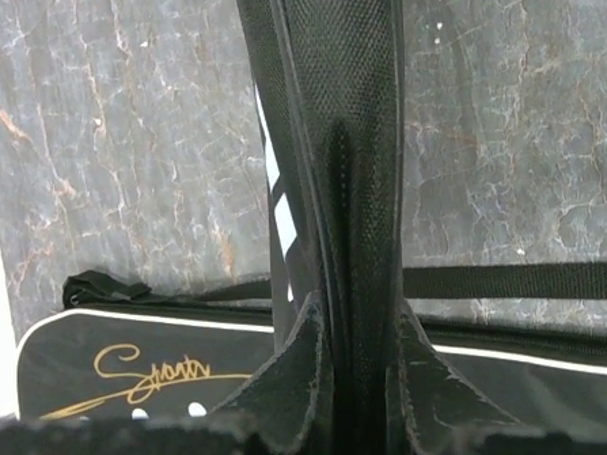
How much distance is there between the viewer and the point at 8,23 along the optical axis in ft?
1.562

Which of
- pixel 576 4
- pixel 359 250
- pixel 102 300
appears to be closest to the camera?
pixel 359 250

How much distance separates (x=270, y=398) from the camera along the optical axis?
0.084 metres

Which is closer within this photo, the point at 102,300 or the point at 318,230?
the point at 318,230

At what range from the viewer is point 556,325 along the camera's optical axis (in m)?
0.296

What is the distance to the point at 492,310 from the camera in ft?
1.031

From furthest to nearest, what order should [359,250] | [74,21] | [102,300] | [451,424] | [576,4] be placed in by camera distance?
[102,300] > [74,21] > [576,4] > [359,250] > [451,424]

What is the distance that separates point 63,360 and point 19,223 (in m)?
0.128

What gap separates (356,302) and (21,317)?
57.9 cm

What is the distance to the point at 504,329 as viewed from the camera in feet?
1.009

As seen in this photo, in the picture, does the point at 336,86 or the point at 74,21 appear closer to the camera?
the point at 336,86

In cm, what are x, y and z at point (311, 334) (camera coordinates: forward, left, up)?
(10.9, -0.2, -2.0)

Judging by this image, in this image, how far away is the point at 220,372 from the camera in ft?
1.429

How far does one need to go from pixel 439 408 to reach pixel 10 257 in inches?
22.65

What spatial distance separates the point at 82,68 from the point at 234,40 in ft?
0.473

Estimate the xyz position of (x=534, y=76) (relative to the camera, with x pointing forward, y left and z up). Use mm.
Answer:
(268, -109, 71)

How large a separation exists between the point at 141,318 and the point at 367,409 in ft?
1.234

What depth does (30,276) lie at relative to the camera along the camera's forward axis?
56.6 centimetres

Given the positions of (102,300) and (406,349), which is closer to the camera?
(406,349)

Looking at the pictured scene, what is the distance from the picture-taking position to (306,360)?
0.099m

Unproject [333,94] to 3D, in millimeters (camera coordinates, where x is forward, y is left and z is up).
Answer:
(90, -5, 20)

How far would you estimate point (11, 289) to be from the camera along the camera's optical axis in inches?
23.35

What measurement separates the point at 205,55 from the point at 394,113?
30.8cm
